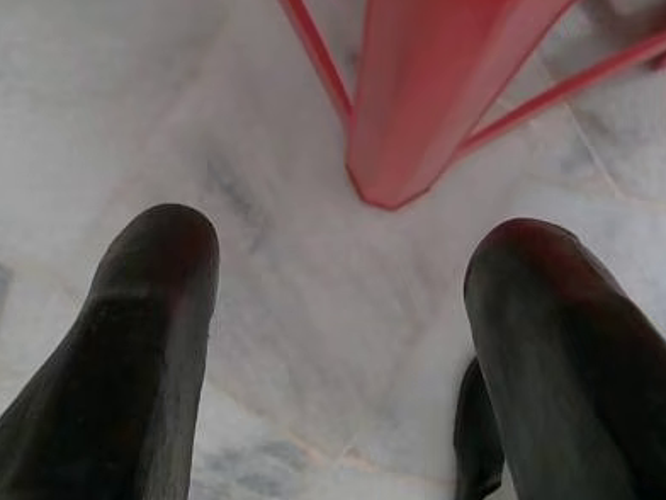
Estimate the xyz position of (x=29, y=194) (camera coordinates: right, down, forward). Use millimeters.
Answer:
(-300, -54, 660)

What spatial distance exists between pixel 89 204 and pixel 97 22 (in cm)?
17.9

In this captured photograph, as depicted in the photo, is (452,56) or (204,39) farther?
(204,39)

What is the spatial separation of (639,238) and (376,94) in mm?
371

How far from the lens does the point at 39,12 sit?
2.157 ft

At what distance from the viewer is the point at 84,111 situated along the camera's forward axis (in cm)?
65.6

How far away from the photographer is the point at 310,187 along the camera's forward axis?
64.6 centimetres

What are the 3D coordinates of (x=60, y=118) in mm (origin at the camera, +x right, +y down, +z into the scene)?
(-269, -129, 657)

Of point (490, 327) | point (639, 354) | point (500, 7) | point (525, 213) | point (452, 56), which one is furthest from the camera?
point (525, 213)

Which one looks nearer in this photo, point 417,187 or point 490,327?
point 490,327

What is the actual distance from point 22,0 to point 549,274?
0.709m

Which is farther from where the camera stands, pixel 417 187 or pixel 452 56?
pixel 417 187

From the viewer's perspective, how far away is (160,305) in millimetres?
76

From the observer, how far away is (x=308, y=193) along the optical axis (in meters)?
0.646

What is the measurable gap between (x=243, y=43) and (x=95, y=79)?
150mm

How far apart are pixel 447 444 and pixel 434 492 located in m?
0.046

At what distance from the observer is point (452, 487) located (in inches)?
25.44

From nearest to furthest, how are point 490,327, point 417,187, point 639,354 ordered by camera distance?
point 639,354
point 490,327
point 417,187

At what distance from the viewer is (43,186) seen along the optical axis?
2.162ft

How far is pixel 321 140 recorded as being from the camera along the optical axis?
2.114ft

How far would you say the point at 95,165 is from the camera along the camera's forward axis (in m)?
0.656

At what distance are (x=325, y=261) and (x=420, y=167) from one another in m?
0.192

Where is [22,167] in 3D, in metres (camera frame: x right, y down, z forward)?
(-0.307, -0.081, 0.660)
